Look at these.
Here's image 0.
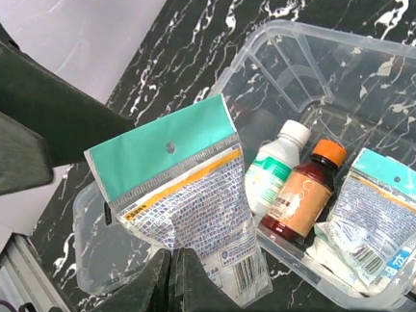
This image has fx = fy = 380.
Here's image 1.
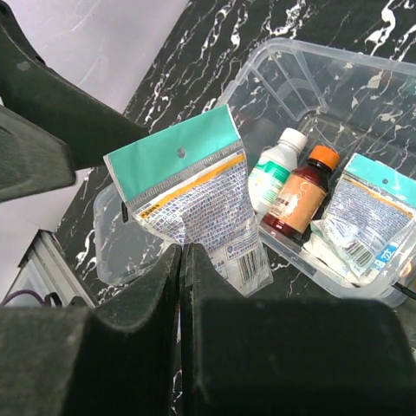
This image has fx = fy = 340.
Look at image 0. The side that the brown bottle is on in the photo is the right.
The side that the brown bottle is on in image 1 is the right.
